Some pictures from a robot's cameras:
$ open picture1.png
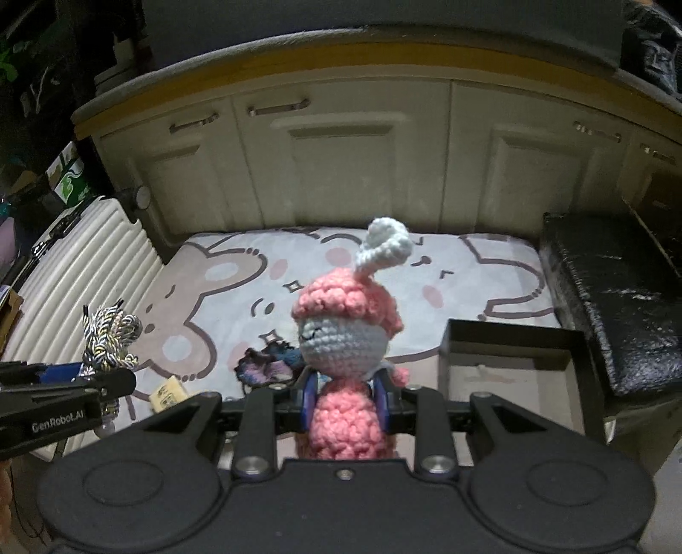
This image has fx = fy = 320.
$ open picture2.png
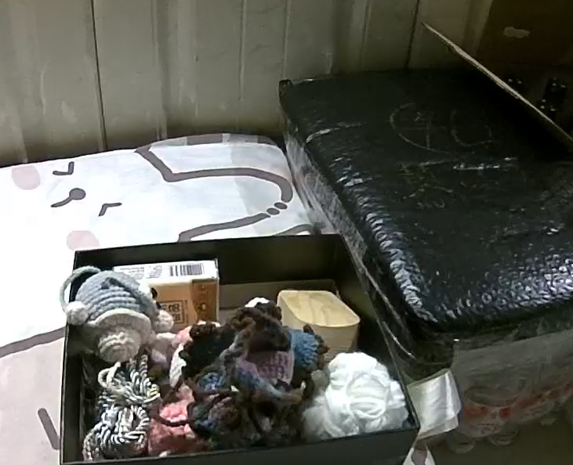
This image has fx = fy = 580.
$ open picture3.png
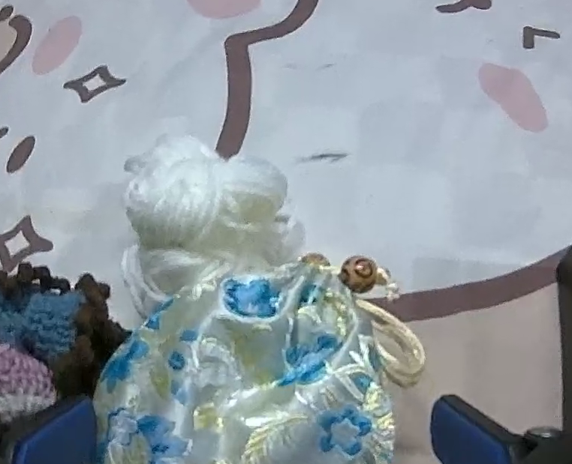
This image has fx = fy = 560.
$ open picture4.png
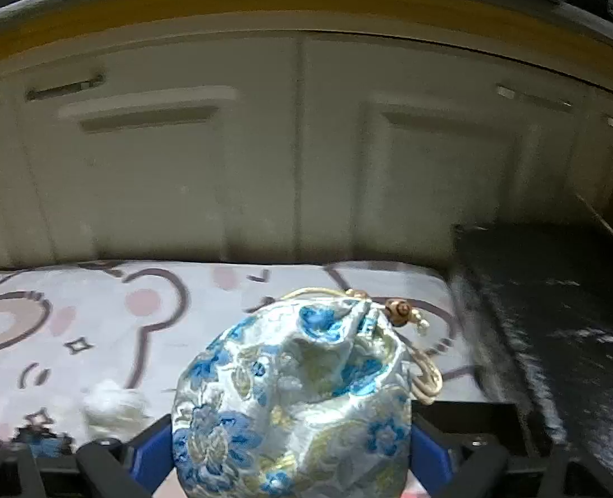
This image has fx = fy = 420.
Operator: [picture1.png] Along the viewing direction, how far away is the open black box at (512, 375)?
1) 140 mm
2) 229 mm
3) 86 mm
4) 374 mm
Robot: 4)
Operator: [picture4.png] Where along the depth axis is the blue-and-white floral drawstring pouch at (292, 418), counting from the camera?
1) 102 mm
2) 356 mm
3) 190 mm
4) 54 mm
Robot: 1)
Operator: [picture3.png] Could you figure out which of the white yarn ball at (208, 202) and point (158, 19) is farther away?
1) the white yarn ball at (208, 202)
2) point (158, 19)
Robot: 2)
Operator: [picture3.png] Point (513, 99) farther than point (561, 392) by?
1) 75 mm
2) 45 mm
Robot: 1)
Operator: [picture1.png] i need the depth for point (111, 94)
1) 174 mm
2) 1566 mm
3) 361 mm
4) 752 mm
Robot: 3)
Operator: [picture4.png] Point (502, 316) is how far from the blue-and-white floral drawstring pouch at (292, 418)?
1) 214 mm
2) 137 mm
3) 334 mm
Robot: 3)
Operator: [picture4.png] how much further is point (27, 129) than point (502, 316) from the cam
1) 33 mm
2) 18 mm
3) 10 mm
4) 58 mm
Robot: 4)
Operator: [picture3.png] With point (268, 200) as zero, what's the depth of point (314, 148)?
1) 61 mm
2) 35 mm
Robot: 1)
